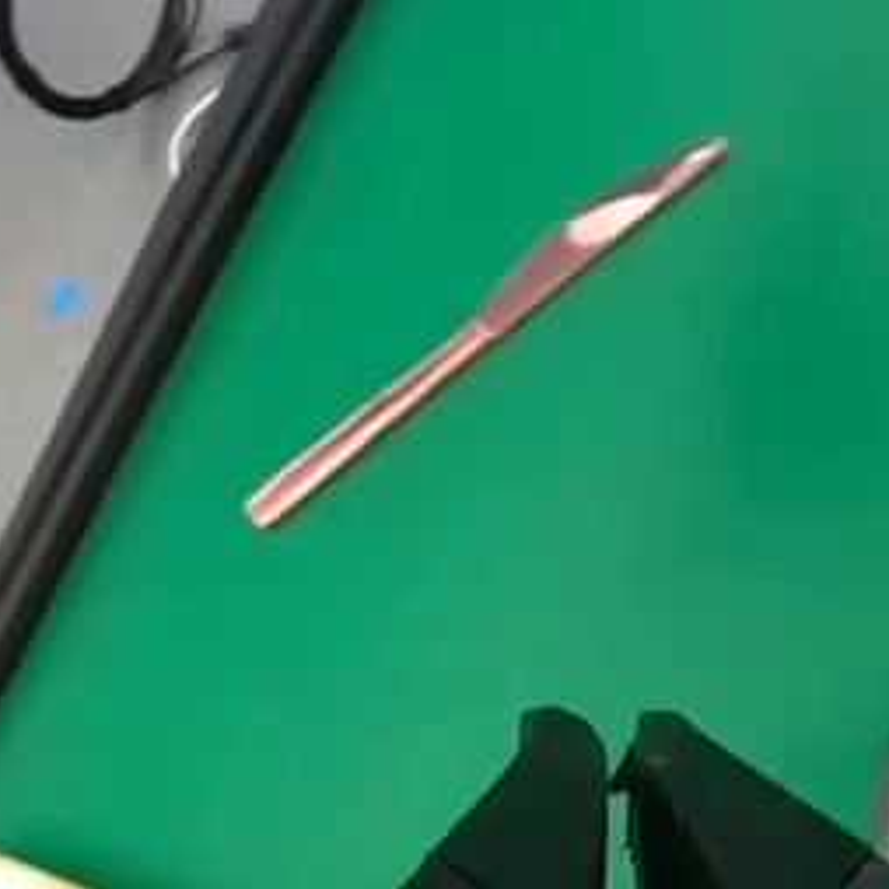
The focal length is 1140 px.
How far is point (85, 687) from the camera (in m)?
0.445
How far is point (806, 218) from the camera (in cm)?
41.8
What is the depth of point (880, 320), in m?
0.405
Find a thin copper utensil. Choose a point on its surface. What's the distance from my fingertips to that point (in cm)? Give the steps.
Where the fingertips would meet: at (619, 779), depth ≈ 11.0 cm
Thin copper utensil: at (586, 236), depth ≈ 43.5 cm
Forward = object depth − fingertip depth = 43.5 − 11.0 = 32.5 cm
Right of the fingertips ≈ 1.8 cm
Down from the fingertips ≈ -15.2 cm
Total distance = √(forward² + right² + down²) = √(32.5² + 1.8² + (-15.2)²) = 35.9 cm
